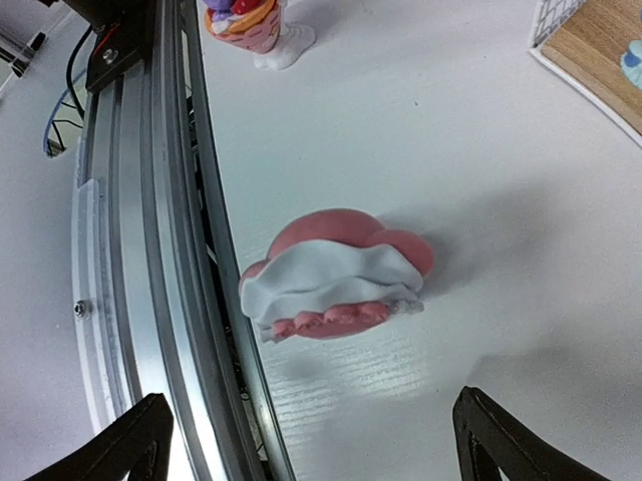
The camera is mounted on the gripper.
**Question:** A person faces the camera. To push the metal rail at 150,251 toward the wrists at 336,276, which way should they slide it, their right or left?
A: left
B: right
**Answer:** A

**Question:** Suppose the wrists at 336,276 is pushed on its left side, camera view. Does it slide toward the metal rail at 150,251?
A: no
B: yes
**Answer:** A

